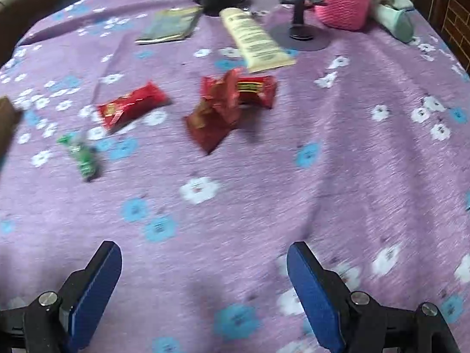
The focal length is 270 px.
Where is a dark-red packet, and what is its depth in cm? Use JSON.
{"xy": [129, 107], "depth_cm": 24.3}
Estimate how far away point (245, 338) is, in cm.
13.4
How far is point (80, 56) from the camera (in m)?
0.374
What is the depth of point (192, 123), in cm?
21.4
